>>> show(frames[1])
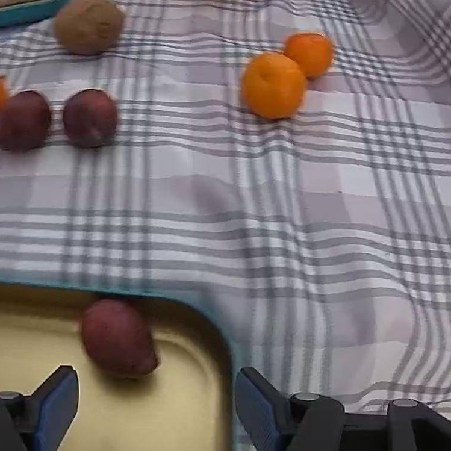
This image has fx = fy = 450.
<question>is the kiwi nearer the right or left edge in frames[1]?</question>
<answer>Left</answer>
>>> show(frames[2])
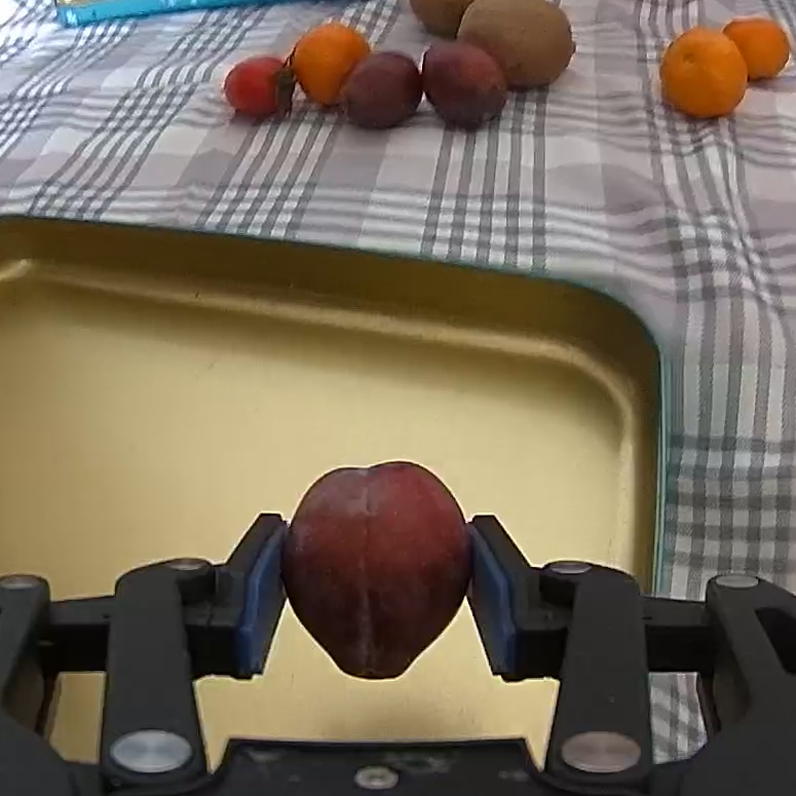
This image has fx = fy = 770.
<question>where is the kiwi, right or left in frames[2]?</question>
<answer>Right</answer>
